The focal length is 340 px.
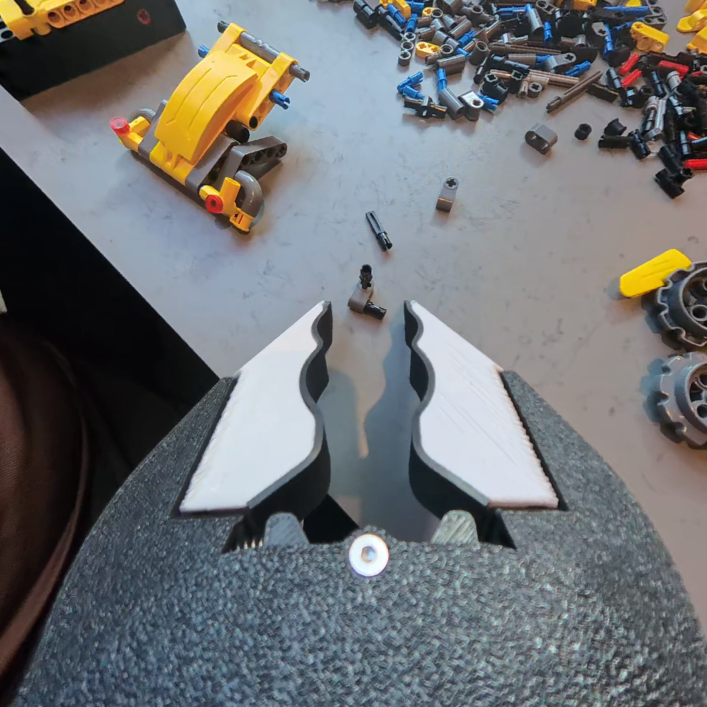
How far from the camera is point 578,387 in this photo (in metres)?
0.14

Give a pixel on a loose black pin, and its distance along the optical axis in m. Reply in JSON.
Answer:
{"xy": [379, 231], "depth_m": 0.161}

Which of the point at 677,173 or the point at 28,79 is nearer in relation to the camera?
the point at 677,173

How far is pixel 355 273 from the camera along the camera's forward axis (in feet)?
0.53

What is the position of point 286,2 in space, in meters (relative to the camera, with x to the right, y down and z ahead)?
(-0.043, -0.225, 0.208)

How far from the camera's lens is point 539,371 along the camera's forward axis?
146 millimetres

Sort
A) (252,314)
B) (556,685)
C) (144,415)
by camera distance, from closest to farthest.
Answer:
1. (556,685)
2. (252,314)
3. (144,415)

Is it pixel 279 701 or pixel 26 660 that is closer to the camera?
pixel 279 701

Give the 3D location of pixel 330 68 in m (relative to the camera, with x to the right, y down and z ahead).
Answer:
(-0.013, -0.170, 0.194)

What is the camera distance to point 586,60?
0.603 feet

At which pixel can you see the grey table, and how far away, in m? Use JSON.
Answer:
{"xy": [491, 286], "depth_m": 0.156}

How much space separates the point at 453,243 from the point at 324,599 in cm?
15.5

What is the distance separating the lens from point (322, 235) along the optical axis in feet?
0.55

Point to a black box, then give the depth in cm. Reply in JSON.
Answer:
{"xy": [71, 48], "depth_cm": 18.4}

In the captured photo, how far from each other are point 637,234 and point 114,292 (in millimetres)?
389

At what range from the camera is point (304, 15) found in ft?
0.67

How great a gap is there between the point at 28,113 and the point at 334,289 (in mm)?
203

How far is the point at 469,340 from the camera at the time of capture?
0.15 m

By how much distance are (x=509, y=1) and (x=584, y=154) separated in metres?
0.12

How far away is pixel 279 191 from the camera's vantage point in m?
0.17

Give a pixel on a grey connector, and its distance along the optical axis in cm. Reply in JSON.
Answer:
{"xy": [447, 194], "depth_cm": 16.1}
